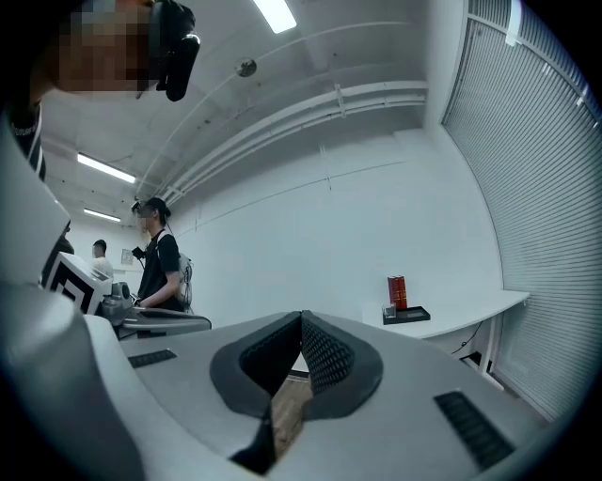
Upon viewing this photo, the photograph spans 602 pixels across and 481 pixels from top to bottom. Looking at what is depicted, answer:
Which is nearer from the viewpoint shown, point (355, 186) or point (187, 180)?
point (355, 186)

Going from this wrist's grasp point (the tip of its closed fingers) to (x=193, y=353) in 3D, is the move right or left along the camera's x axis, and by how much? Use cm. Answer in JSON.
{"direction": "left", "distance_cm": 3.7}

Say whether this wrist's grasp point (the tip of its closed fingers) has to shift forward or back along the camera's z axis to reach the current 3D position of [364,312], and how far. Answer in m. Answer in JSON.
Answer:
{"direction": "forward", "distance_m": 0.956}

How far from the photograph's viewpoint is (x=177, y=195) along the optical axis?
2.110m

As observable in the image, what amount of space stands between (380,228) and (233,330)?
137.8cm

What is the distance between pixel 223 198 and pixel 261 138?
3.795 feet

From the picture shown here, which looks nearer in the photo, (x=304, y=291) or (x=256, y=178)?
(x=304, y=291)

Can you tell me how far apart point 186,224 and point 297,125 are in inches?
108.00

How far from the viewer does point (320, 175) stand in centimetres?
152.4

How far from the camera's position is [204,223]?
2.179 metres

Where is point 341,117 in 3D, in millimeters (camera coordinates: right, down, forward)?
(565, -1722, 1572)

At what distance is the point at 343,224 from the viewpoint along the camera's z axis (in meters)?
1.334

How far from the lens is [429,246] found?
39.74 inches

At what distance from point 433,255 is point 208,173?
2934 millimetres

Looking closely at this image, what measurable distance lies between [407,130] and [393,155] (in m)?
0.509

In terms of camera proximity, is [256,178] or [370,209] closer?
[370,209]

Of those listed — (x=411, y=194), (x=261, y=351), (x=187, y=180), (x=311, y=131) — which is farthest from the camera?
(x=187, y=180)

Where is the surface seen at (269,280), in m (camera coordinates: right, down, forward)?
(-0.352, 0.436, 1.521)

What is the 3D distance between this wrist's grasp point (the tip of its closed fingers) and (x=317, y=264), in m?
1.275

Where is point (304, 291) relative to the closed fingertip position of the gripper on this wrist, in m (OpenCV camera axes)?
(0.036, 0.448, 1.251)

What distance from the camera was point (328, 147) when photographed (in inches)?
61.06

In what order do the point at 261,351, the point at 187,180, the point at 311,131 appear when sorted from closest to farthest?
1. the point at 261,351
2. the point at 311,131
3. the point at 187,180

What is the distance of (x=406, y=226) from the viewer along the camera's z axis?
3.659 ft

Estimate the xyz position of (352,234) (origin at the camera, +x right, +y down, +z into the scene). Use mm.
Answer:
(478, -64, 1289)

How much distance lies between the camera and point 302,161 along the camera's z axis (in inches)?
65.14

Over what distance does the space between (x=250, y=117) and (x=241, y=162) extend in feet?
2.438

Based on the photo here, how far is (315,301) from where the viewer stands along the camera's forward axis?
4.271 feet
